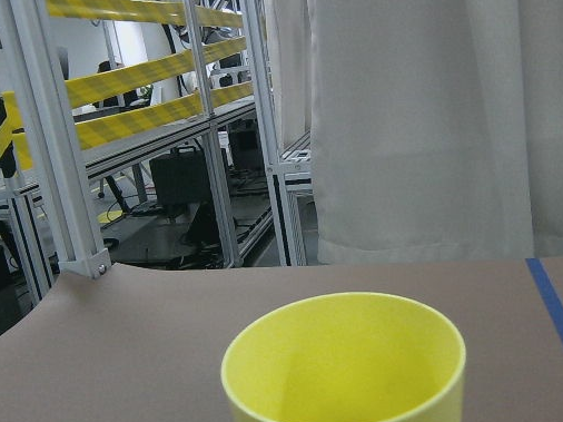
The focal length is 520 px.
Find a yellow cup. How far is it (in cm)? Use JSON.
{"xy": [342, 373], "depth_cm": 20.3}
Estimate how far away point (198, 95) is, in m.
2.196
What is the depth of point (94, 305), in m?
0.434
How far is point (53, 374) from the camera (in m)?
0.344
